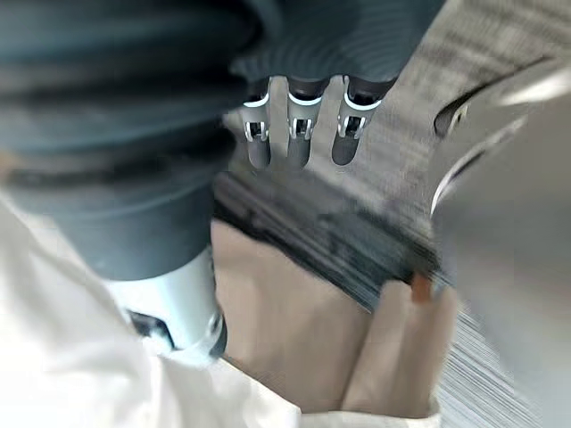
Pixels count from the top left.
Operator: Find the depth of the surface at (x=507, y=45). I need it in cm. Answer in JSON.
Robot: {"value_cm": 43.6}
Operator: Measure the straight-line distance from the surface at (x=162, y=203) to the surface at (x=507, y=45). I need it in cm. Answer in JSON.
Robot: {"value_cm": 62.3}
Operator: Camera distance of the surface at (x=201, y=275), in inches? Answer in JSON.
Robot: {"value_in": 3.4}
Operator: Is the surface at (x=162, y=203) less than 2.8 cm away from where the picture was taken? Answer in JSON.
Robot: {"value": false}
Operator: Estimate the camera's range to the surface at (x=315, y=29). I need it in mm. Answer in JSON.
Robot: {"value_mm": 61}
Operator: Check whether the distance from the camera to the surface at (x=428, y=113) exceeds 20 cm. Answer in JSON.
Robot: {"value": true}
